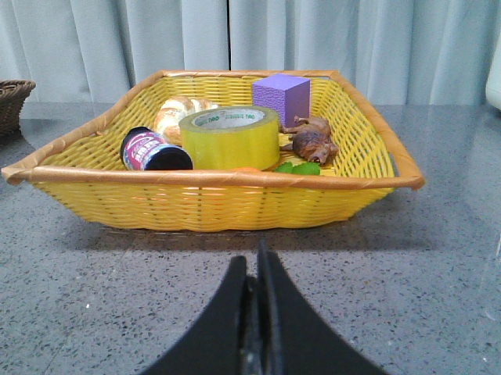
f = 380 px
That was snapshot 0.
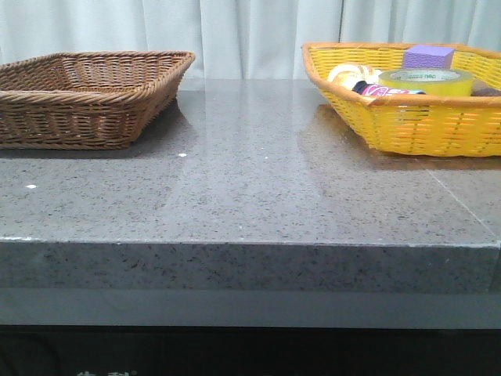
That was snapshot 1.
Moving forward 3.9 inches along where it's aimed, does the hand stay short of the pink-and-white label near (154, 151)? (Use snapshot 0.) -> yes
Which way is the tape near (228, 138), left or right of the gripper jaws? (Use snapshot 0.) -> left
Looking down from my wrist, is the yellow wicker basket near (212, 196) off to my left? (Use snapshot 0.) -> yes
